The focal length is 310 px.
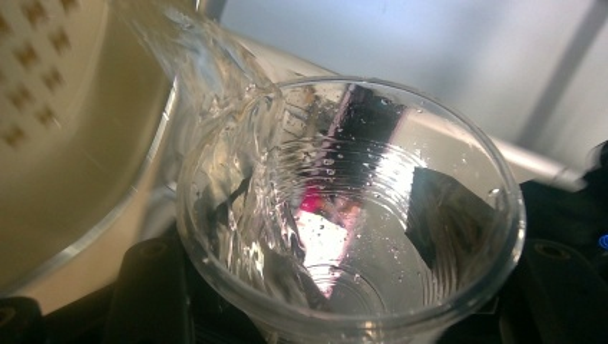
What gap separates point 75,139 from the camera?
11.2 centimetres

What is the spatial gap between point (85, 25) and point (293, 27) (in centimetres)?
161.4

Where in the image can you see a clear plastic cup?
[344, 237]

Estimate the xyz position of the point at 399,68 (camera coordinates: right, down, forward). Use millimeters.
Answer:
(483, -522, 1567)

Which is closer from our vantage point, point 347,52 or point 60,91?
point 60,91

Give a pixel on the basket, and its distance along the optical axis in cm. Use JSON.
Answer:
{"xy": [70, 144], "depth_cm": 11.1}

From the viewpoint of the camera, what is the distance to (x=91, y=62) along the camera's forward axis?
4.15 inches

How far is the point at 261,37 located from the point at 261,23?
0.067 m

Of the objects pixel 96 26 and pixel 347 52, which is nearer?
pixel 96 26

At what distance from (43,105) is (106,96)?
0.076 feet

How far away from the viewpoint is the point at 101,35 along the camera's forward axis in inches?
4.11

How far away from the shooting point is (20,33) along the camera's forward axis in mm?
81

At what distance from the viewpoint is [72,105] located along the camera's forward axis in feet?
0.348

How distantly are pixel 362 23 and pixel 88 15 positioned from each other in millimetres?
1616

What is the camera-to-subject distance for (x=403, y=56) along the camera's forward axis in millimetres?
1548

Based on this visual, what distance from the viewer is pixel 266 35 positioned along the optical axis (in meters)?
1.589

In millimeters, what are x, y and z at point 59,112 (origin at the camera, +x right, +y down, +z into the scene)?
(-81, -20, 103)

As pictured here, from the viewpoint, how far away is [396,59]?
1.555m
